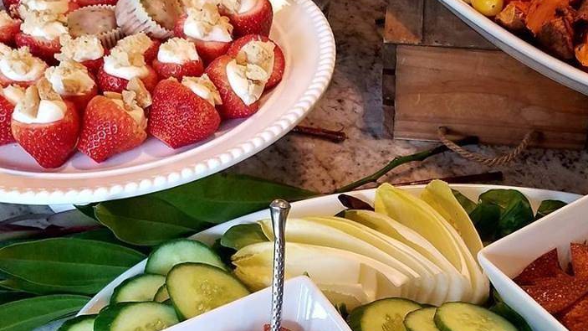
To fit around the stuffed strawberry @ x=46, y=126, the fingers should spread 43mm.
